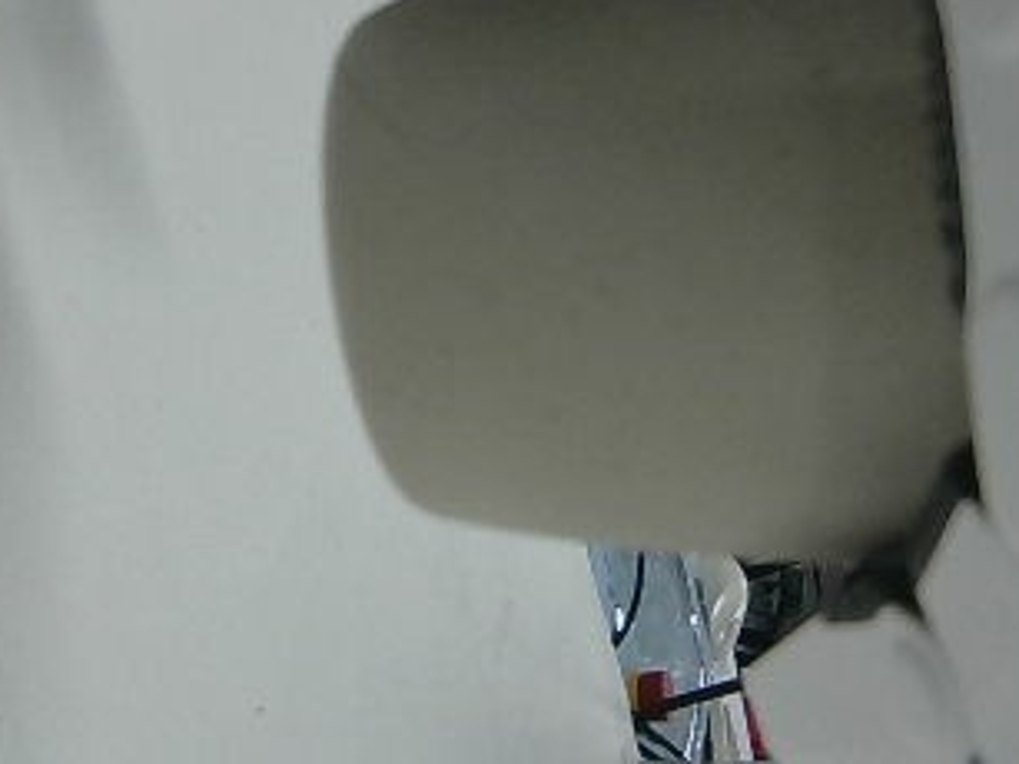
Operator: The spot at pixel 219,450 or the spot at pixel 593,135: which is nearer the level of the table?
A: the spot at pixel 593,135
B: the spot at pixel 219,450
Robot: B
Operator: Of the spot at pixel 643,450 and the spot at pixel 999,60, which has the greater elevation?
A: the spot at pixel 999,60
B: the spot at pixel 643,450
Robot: A
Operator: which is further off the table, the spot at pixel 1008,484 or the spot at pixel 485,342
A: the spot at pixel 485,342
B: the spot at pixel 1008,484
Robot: B
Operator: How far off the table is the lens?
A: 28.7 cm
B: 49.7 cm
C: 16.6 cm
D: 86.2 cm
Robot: C
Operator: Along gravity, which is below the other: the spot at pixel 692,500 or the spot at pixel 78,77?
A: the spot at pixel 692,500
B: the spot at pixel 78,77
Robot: B
